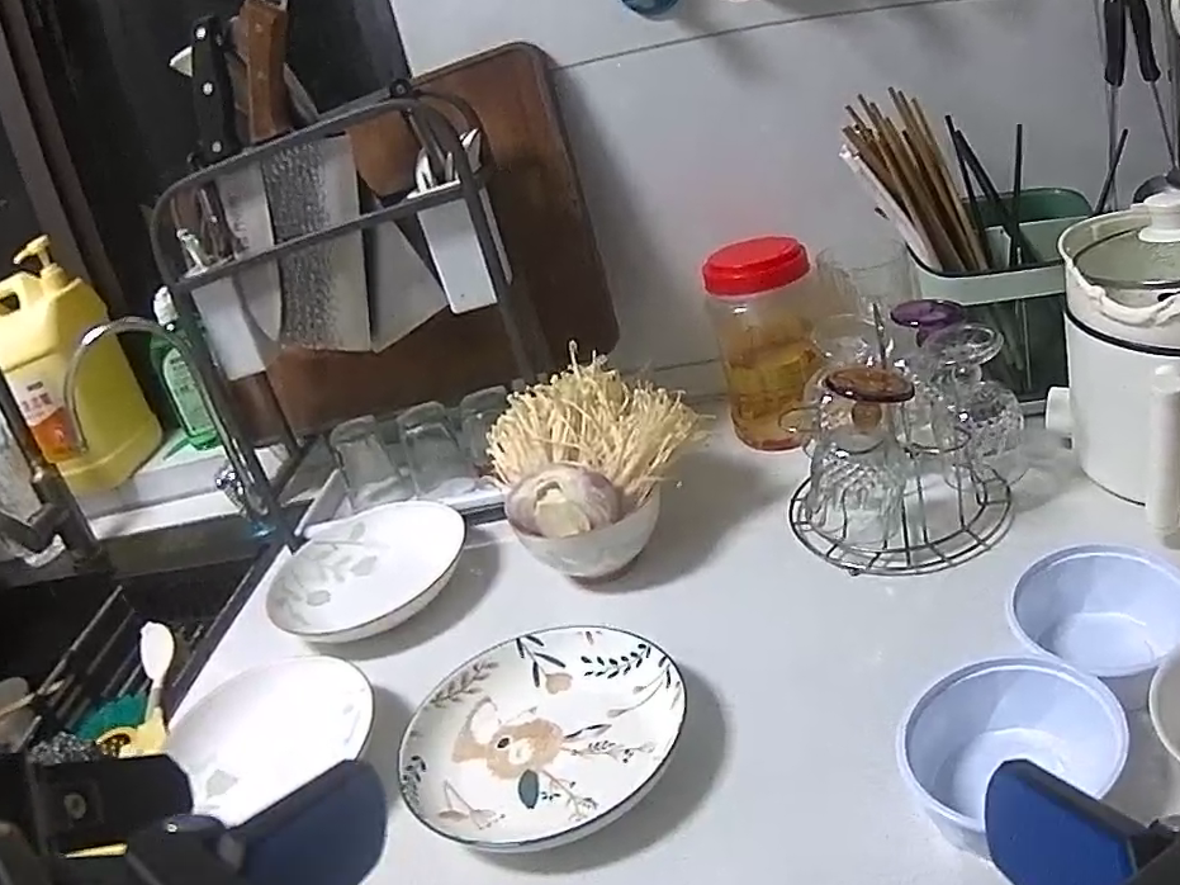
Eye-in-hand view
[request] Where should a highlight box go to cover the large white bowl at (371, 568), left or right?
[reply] left
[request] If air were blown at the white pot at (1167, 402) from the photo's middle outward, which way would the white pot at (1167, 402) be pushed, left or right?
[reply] right
